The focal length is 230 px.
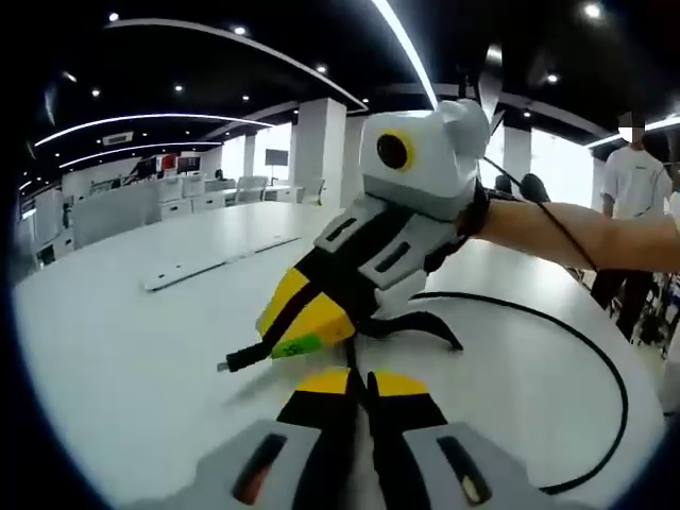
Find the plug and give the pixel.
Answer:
[227,366]

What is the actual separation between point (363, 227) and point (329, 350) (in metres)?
0.089

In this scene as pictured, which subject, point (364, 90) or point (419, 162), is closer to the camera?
point (419, 162)

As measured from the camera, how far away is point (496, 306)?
0.215 metres

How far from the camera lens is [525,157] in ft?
11.042

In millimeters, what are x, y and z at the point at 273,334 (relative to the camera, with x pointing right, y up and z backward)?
(-49, -44, -123)

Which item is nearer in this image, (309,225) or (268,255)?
(268,255)

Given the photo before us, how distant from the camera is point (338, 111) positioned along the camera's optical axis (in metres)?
3.777

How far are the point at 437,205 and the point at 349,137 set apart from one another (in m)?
5.597

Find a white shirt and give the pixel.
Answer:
(635, 183)

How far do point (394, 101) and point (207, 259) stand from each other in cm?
507.4

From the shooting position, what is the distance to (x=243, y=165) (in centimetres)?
577.8

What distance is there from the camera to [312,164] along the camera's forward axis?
13.086 feet

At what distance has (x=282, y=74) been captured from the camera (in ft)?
8.645

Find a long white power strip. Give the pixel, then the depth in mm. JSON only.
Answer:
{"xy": [218, 262], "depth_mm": 274}

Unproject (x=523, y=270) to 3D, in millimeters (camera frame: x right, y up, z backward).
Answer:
(311, -18, -332)

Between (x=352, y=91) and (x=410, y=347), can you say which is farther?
(x=352, y=91)

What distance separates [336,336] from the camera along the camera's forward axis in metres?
0.117

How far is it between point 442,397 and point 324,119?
4.458m

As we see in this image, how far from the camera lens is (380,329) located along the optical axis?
0.168m

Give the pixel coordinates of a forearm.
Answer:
[574,232]

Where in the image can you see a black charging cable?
[614,374]

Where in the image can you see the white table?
(128, 361)
